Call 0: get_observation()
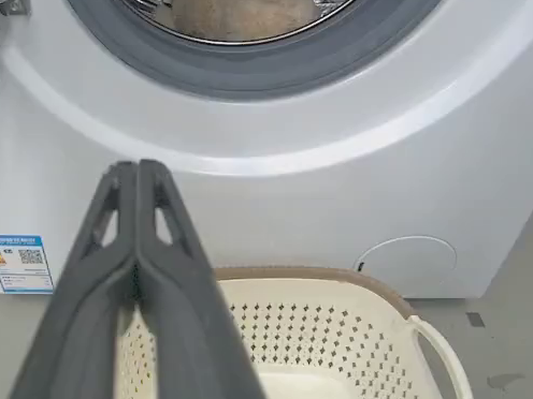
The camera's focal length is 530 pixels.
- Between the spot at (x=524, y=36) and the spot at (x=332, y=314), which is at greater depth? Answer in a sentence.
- It would be the spot at (x=332, y=314).
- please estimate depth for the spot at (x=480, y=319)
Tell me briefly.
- Estimated at 746 millimeters.
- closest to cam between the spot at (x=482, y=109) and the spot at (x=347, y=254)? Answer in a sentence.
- The spot at (x=482, y=109) is in front.
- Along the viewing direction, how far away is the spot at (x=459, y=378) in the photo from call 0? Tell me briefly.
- Estimated at 476 millimeters.
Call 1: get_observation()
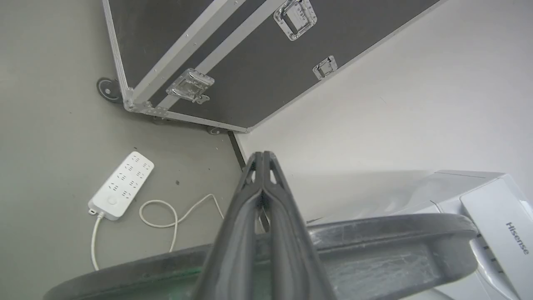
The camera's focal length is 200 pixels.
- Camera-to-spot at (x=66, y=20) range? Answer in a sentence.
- It's roughly 812 millimeters from the lens.
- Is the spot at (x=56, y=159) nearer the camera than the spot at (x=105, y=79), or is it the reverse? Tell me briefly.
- The spot at (x=56, y=159).
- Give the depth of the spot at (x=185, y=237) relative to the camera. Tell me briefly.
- Roughly 741 millimeters from the viewpoint.
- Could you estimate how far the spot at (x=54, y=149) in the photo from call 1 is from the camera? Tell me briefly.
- 573 millimeters or so.
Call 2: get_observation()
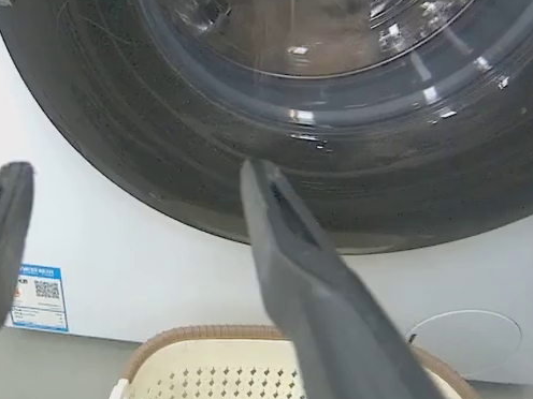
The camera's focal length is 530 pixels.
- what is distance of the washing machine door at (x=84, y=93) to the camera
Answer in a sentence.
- I'd say 371 millimeters.
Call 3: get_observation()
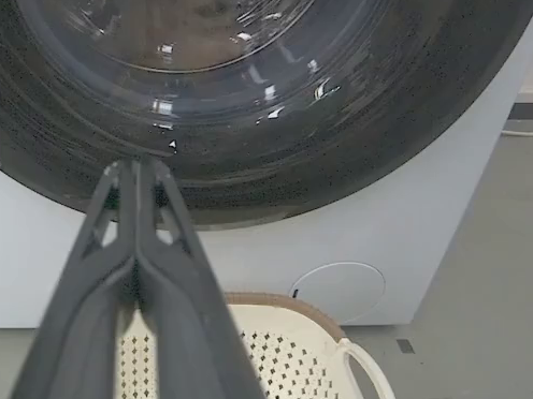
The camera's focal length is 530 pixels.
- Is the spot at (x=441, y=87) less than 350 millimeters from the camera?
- No
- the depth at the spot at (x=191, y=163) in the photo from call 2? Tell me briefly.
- Close to 415 millimeters.
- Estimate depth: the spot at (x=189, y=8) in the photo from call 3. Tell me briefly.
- Roughly 452 millimeters.
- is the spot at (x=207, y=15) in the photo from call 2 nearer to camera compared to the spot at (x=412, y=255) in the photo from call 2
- Yes
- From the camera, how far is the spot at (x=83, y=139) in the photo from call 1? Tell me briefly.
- Estimated at 656 millimeters.
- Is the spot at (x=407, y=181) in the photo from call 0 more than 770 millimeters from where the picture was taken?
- No
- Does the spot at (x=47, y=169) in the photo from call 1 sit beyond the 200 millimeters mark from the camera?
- Yes
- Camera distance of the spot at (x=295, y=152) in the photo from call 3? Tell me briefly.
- 472 millimeters or so.
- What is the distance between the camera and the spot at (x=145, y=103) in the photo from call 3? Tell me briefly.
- Depth: 480 millimeters.
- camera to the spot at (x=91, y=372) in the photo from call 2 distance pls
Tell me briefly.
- Estimated at 607 millimeters.
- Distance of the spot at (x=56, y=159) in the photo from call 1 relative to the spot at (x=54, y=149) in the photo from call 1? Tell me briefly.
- Around 35 millimeters, point to point.
